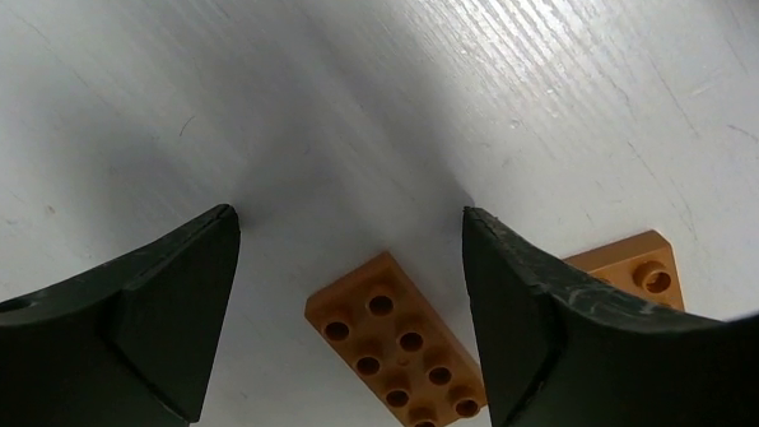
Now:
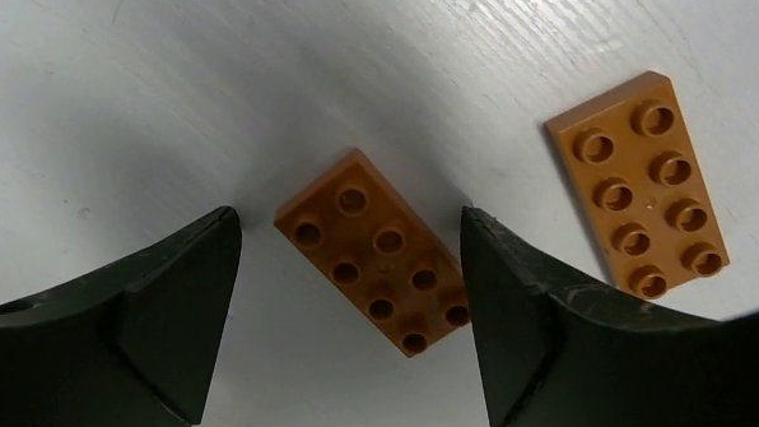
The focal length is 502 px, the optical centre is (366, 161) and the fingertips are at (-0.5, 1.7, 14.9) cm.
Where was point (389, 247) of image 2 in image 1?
[409, 346]
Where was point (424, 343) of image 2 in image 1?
out of view
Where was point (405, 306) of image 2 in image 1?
[419, 395]
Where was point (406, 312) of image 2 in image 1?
[420, 400]
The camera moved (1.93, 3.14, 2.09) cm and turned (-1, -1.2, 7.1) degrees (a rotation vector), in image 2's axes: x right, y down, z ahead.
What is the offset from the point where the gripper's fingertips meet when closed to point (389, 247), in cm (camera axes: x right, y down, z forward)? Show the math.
In image 1: (409, 346)
Lens distortion: small
Without the rotation = (409, 346) rotated by (1, 1.2, -7.1) degrees = (441, 329)
Shift in y = 329 - 247 = 82 px
Pixels from centre = 329 - 161 = 168 px
Depth = (focal length * move down - pixels from centre * move ahead) / shift = (502 * 3.14 - 168 * 2.09) / 82 = (1576.28 - 351.12) / 82 = 1225.16 / 82 = 14.9 cm
Right of the camera = (x - centre x) * depth / focal length = (389 - 366) * 14.9 / 502 = 0.7 cm
Down from the camera = (y - centre y) * depth / focal length = (247 - 161) * 14.9 / 502 = 2.6 cm
From the fingertips = (right, down, depth) - fingertips = (0.7, 2.6, 14.9) - (-0.5, 1.7, 14.9) = (1.2, 0.9, 0.0) cm
Would the fingertips close on that exact spot? yes
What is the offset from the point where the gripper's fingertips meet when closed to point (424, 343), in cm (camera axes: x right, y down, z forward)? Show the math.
In image 1: out of view, so can't triangulate
Estimated depth: about 16.0 cm
Right of the camera = (x - centre x) * depth / focal length = (424 - 366) * 16.0 / 502 = 1.8 cm
Down from the camera = (y - centre y) * depth / focal length = (343 - 161) * 16.0 / 502 = 5.8 cm
From the fingertips = (right, down, depth) - fingertips = (1.8, 5.8, 16.0) - (-0.5, 1.7, 14.9) = (2.3, 4.1, 1.1) cm
Would the fingertips close on that exact spot? no
